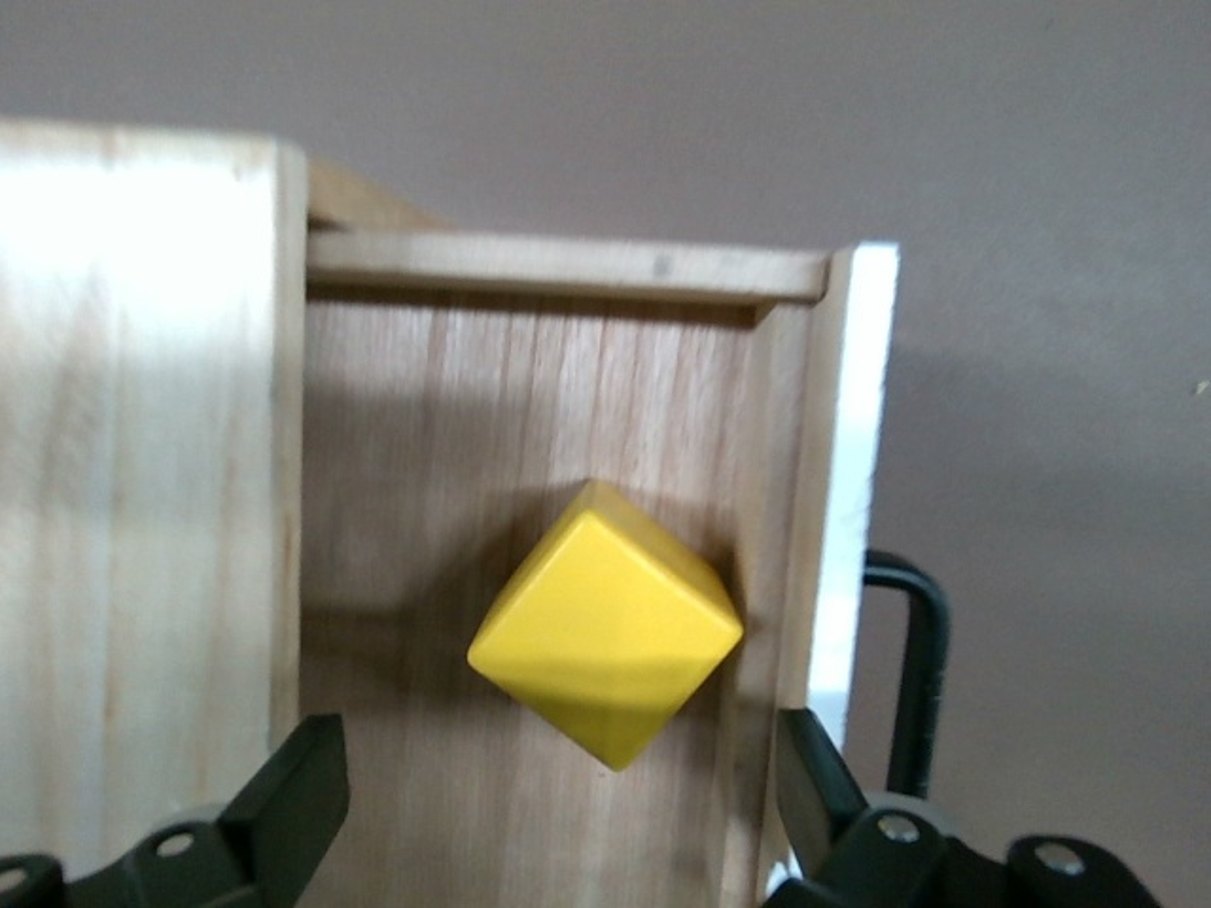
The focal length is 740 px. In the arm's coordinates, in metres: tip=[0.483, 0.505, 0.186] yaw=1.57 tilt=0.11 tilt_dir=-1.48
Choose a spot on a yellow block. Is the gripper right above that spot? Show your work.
Yellow block: at (606, 625)
Where the gripper would land: (568, 704)
Offset right in the image ≈ 0.010 m
Offset up in the image ≈ 0.020 m
Image right, in the arm's axes = (cos(yaw), sin(yaw)) = (cos(1.57), sin(1.57)) = (0.001, 1.000)
Image up, in the arm's axes = (-sin(yaw), cos(yaw)) = (-1.000, 0.001)
Move = offset right × image right + offset up × image up = 0.010 × (0.001, 1.000) + 0.020 × (-1.000, 0.001) = (-0.020, 0.010) m
New position = tip + move = (0.483, 0.505) + (-0.020, 0.010) = (0.463, 0.515) m
Length of the move = √((-0.020)² + 0.010²) = 0.022 m
Lined up (within 0.02 m)? 0.022 ≥ 0.02, so no
